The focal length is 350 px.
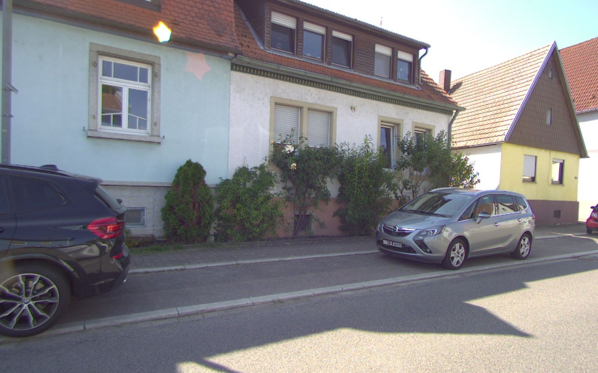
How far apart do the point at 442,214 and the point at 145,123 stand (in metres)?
6.96

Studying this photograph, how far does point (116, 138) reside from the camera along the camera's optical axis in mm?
7780

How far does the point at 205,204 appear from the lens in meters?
8.23

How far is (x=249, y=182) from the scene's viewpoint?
9.43m

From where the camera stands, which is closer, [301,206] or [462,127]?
[301,206]

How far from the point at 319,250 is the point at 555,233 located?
423 inches

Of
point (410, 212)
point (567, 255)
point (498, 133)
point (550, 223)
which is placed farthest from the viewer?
point (550, 223)

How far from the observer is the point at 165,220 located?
8147mm

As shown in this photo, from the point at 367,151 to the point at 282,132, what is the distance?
261 centimetres

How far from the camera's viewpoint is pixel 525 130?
1648cm

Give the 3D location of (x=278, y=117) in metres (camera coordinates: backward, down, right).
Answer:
(-10.11, -1.89, -0.60)

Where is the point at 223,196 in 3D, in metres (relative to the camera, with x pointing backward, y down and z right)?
(-8.67, 0.24, -1.87)

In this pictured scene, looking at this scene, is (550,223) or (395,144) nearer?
(395,144)

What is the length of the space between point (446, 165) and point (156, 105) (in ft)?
28.7

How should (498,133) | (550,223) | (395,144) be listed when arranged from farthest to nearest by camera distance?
(550,223)
(498,133)
(395,144)

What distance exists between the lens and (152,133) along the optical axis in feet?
26.9

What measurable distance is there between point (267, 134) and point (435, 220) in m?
4.87

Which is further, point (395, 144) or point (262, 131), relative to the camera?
point (395, 144)

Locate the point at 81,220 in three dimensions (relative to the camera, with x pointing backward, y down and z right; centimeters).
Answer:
(-374, 35, -235)

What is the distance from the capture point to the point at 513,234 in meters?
8.45

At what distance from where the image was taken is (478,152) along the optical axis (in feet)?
54.1

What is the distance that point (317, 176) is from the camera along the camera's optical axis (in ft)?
34.7

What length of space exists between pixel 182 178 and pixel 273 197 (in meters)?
2.74
